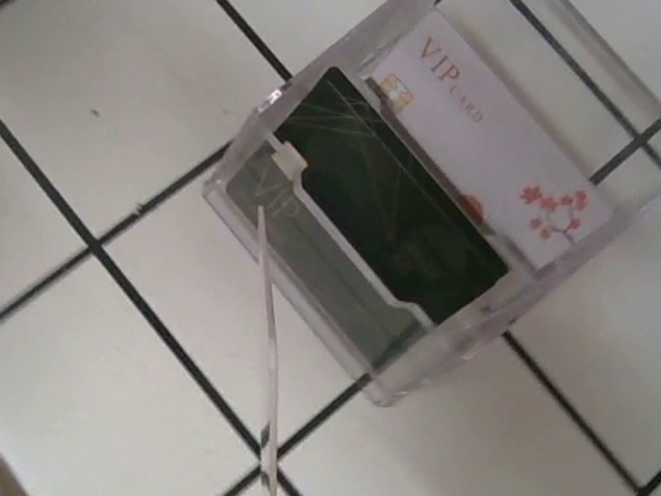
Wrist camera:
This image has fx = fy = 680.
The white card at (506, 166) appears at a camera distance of 21.7 cm.
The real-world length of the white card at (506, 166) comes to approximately 8.6 cm.
